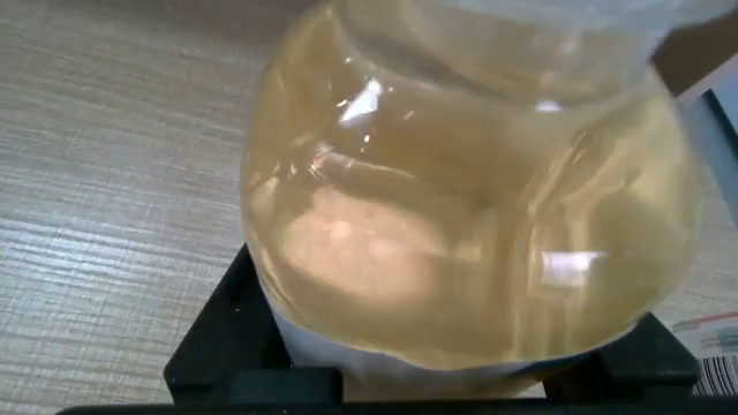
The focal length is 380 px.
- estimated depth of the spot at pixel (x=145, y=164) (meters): 0.211
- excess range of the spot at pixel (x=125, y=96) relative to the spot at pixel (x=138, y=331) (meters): 0.053
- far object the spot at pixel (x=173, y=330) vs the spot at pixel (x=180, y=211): spot at pixel (x=180, y=211)
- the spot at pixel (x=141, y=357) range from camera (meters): 0.169
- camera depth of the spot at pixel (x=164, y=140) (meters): 0.221
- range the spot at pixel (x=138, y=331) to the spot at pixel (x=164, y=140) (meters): 0.109
